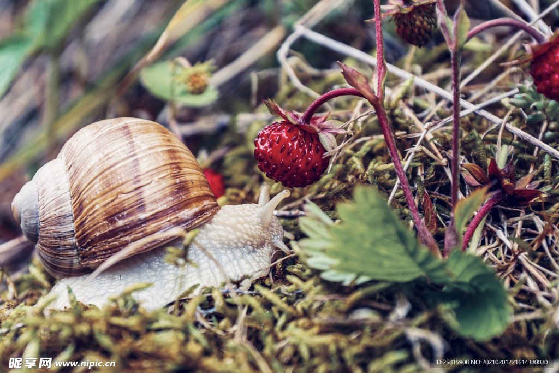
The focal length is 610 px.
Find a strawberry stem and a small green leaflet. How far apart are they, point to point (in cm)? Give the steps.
Strawberry stem: pixel (455, 125), depth ≈ 11.3 cm
Small green leaflet: pixel (367, 242), depth ≈ 10.2 cm
Offset across the image ≈ 2.8 cm
Depth offset = 11.3 - 10.2 = 1.1 cm
Total distance = √(offset across the image² + depth offset²) = √(2.8² + 1.1²) = 3.0 cm
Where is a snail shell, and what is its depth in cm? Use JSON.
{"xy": [112, 195], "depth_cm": 12.8}
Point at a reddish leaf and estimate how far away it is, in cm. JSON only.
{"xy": [358, 82], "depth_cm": 11.3}
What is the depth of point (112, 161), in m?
0.130
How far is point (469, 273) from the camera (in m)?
0.103
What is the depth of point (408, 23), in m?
0.123
